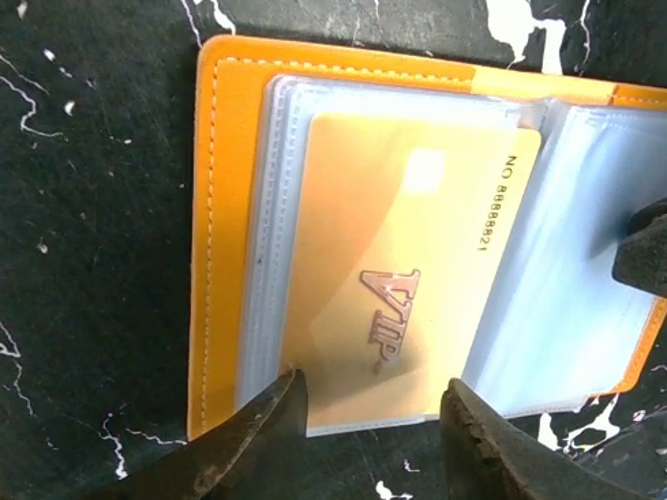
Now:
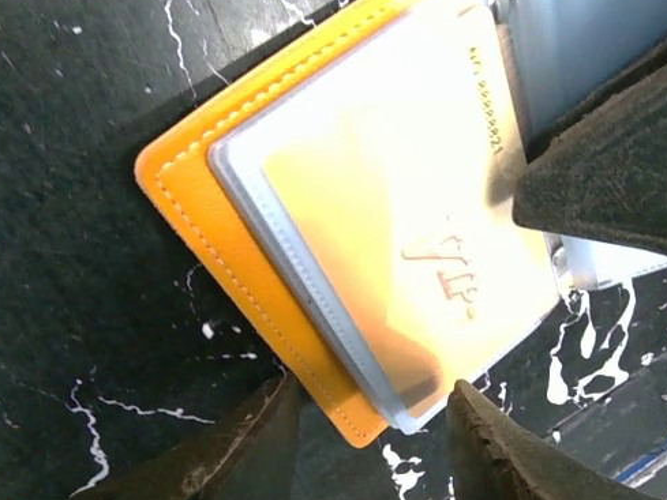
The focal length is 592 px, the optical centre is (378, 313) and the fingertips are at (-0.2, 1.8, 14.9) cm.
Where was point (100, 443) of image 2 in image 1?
[124, 466]
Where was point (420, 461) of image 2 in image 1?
[411, 497]
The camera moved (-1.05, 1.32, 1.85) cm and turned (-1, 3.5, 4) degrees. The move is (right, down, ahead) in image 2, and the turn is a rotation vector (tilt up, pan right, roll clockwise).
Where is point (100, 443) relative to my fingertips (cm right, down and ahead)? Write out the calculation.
Match in image 1: (124, 466)
Lens distortion: small
With the camera's turn undone = (124, 466) rotated by (1, -3.5, -4) degrees = (93, 478)
Disparity in y = 478 - 443 = 35 px
Pixels from centre = 478 - 313 = 165 px
Depth = (focal length * move down - pixels from centre * move ahead) / disparity = (592 * 1.32 - 165 * 1.85) / 35 = (781.44 - 305.25) / 35 = 476.19 / 35 = 13.6 cm
Right of the camera = (x - centre x) * depth / focal length = (100 - 378) * 13.6 / 592 = -6.4 cm
Down from the camera = (y - centre y) * depth / focal length = (443 - 313) * 13.6 / 592 = 3.0 cm
Offset = (right, down, depth) - fingertips = (-6.4, 3.0, 13.6) - (-0.2, 1.8, 14.9) = (-6.2, 1.2, -1.3) cm
Would the fingertips close on that exact spot? no
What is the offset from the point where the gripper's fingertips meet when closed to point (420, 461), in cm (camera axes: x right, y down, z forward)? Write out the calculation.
Match in image 1: (411, 497)
Lens distortion: small
With the camera's turn undone = (411, 497) rotated by (1, -3.5, -4) degrees = (387, 484)
Disparity in x = 387 - 420 = -33 px
Pixels from centre = 387 - 378 = 9 px
Depth = (focal length * move right - pixels from centre * move ahead) / disparity = (592 * (-1.05) - 9 * 1.85) / (-33) = (-621.6 - 16.65) / (-33) = -638.25 / (-33) = 19.3 cm
Right of the camera = (x - centre x) * depth / focal length = (420 - 378) * 19.3 / 592 = 1.4 cm
Down from the camera = (y - centre y) * depth / focal length = (461 - 313) * 19.3 / 592 = 4.8 cm
Offset = (right, down, depth) - fingertips = (1.4, 4.8, 19.3) - (-0.2, 1.8, 14.9) = (1.6, 3.0, 4.4) cm
Would the fingertips close on that exact spot? no
